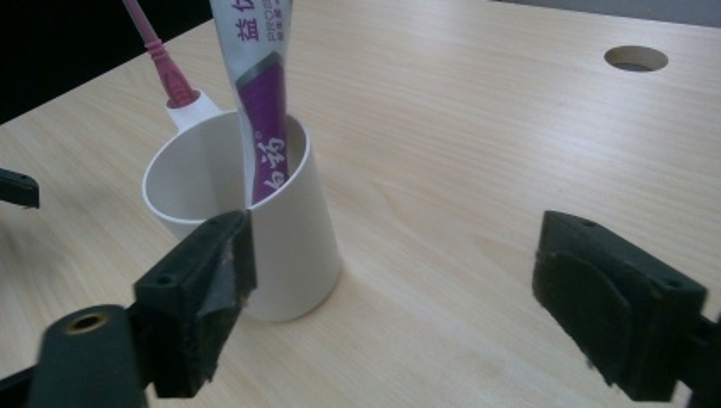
sensor-to-point [262, 150] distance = 6.2in
point [675, 359] vs point [38, 38] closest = point [675, 359]
point [675, 359] to point [38, 38] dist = 26.5in
